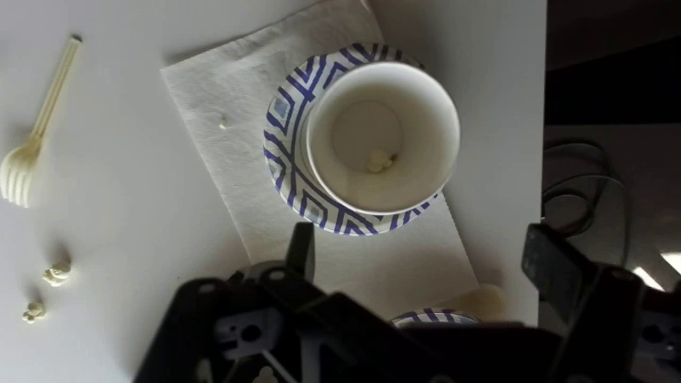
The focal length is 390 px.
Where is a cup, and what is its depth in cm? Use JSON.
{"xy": [381, 123], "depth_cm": 32.4}
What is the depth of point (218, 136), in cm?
33.0
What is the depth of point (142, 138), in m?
0.330
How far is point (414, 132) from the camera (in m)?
0.297
